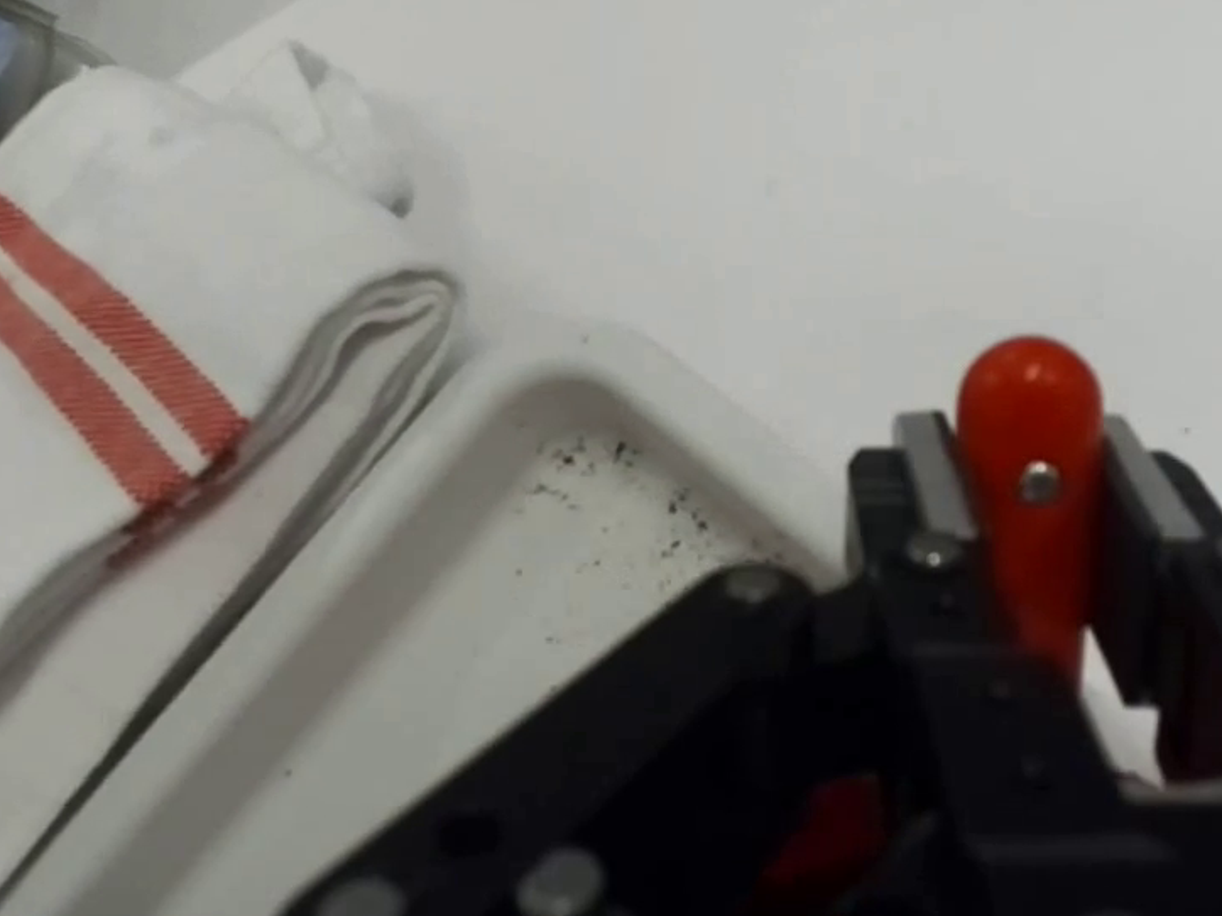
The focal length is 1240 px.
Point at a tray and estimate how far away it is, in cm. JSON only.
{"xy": [580, 484], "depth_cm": 26.1}
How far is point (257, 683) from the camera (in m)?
0.235
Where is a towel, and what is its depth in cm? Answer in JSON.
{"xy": [39, 387], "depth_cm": 24.6}
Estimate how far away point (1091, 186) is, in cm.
26.5
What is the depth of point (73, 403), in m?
0.241
